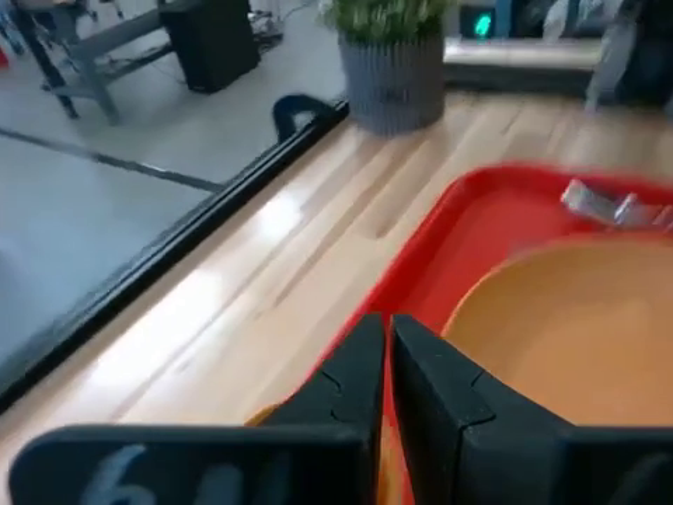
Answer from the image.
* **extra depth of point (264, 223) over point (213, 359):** 14 cm
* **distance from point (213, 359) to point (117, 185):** 272 cm
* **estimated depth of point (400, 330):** 9 cm
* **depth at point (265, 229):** 50 cm
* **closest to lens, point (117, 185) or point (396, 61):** Point (396, 61)
